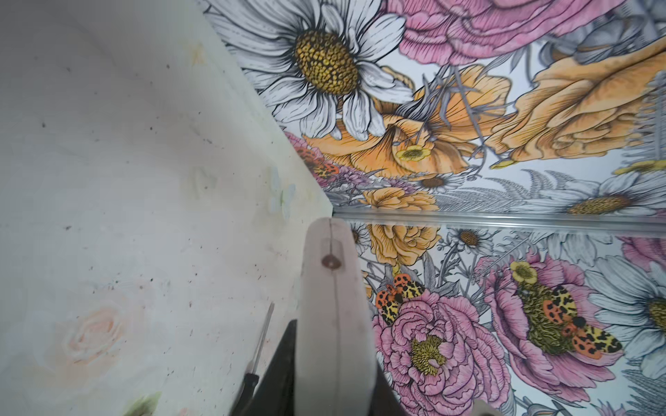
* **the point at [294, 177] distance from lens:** 51 centimeters
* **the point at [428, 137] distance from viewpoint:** 43 centimeters
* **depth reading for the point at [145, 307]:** 22 centimeters
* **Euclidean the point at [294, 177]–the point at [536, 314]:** 72 centimeters
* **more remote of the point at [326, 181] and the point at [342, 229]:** the point at [326, 181]
